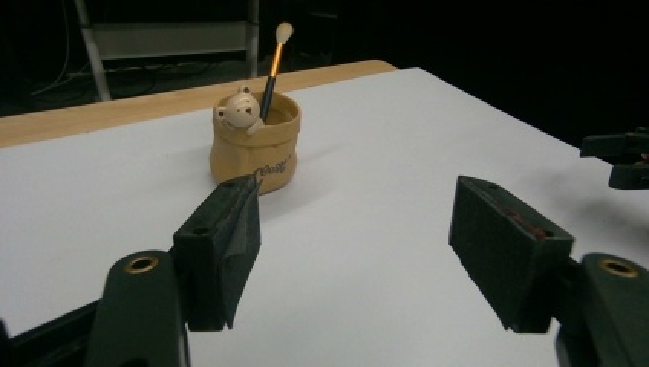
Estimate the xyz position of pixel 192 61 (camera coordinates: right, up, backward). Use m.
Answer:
(-0.814, 0.750, -2.029)

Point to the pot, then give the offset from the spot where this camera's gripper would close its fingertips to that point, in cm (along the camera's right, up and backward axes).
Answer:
(256,150), offset (-6.9, 3.6, -17.4)

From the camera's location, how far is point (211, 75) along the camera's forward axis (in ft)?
6.545

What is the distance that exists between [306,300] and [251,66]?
1.761 metres

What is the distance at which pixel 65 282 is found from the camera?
22.5 cm

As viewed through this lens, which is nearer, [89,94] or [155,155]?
[155,155]

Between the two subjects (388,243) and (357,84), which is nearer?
(388,243)

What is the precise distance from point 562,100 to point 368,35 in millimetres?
738

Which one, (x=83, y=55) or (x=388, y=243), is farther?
(x=83, y=55)

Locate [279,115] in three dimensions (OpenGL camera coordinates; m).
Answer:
(-0.046, 0.069, -0.336)

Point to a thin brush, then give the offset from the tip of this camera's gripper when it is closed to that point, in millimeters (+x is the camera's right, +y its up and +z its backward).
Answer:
(271, 71), offset (-61, 117, -208)

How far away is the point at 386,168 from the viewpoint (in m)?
0.398

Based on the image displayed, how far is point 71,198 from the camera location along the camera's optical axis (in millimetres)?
282

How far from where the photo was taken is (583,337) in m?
0.060

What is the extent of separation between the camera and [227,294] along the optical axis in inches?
2.92

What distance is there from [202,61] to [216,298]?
2.248 metres

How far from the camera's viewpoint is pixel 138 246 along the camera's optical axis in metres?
0.258

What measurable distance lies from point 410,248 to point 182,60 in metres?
2.088

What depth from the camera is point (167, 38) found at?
152.0cm
